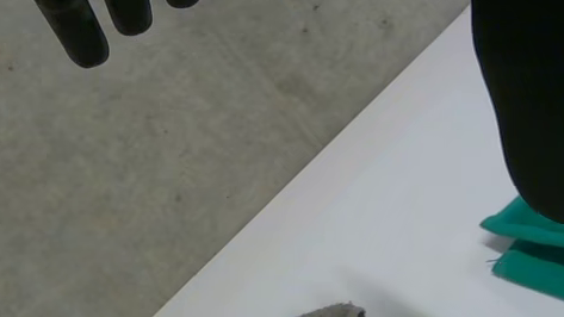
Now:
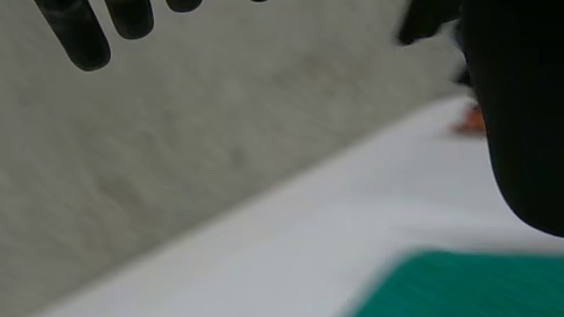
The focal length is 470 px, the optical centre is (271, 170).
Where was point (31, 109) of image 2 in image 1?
[206, 37]
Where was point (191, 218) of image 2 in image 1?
[361, 94]
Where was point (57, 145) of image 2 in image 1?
[235, 62]
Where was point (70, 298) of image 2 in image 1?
[286, 187]
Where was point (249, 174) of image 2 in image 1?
[402, 39]
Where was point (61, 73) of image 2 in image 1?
out of view
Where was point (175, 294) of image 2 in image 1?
[389, 147]
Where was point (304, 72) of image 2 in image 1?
out of view
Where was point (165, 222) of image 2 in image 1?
[340, 104]
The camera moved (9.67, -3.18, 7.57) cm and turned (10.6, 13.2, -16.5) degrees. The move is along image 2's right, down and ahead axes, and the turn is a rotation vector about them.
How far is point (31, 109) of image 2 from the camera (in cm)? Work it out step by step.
Same point in image 1: (206, 37)
Lens distortion: small
With the camera's turn undone = (206, 37) rotated by (-10.6, -13.2, 16.5) degrees = (126, 93)
Parallax in x = 126 - 31 = 95 px
Pixels from centre = 126 - 271 = -145 px
Depth = (focal length × move right - pixels from centre × move ahead) / parallax = (470 × 9.67 - (-145) × 7.57) / 95 = (4544.9 - (-1097.65)) / 95 = 5642.55 / 95 = 59.4 cm
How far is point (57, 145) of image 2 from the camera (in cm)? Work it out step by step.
Same point in image 1: (235, 62)
Lens distortion: small
With the camera's turn undone = (235, 62) rotated by (-10.6, -13.2, 16.5) degrees = (147, 126)
Parallax in x = 147 - 57 = 90 px
Pixels from centre = 147 - 271 = -124 px
Depth = (focal length × move right - pixels from centre × move ahead) / parallax = (470 × 9.67 - (-124) × 7.57) / 90 = (4544.9 - (-938.68)) / 90 = 5483.58 / 90 = 60.9 cm
